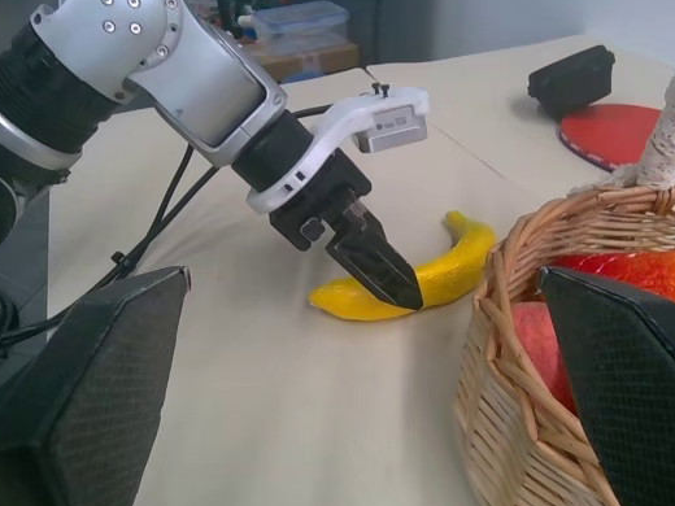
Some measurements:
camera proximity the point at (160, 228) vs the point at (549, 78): the point at (160, 228)
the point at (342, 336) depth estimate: 32.6 cm
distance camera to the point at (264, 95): 26.9 cm
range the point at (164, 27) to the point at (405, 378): 22.3 cm
